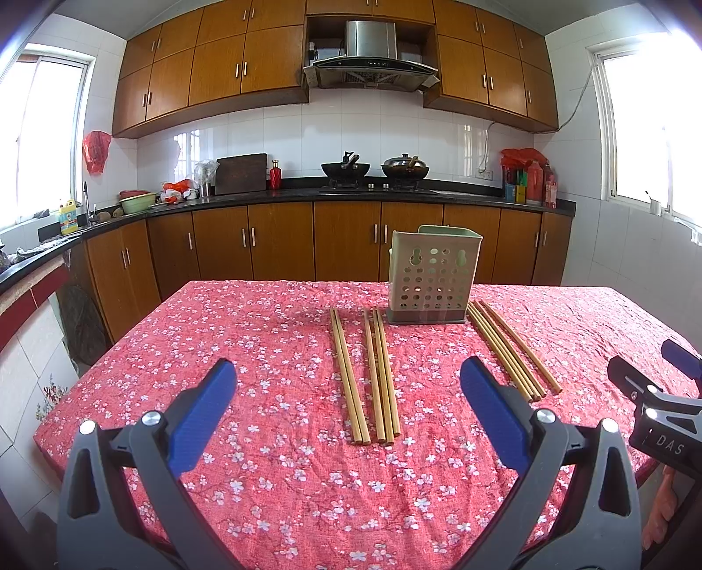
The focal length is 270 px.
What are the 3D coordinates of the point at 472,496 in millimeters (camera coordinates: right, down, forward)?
(98, 168, 150)

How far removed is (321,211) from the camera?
4.805ft

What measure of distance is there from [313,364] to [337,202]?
4.151ft

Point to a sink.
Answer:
(91,220)

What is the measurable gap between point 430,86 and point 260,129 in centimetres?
132.4

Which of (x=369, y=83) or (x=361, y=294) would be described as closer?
(x=361, y=294)

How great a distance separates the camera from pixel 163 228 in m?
1.426

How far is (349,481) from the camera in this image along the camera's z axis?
0.574 ft

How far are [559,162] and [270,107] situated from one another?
2.391 metres

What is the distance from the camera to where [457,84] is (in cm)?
135.6

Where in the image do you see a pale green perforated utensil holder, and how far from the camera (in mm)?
(432, 277), 382 mm

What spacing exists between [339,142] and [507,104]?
134.4cm

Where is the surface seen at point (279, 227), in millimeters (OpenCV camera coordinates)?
(-405, -338, 1483)

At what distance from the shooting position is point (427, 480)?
17.1 centimetres

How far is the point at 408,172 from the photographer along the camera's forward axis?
5.205ft

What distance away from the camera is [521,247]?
159.8cm

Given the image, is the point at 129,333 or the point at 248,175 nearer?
the point at 129,333

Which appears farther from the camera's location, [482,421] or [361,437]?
[361,437]

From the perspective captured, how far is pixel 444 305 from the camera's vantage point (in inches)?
15.83
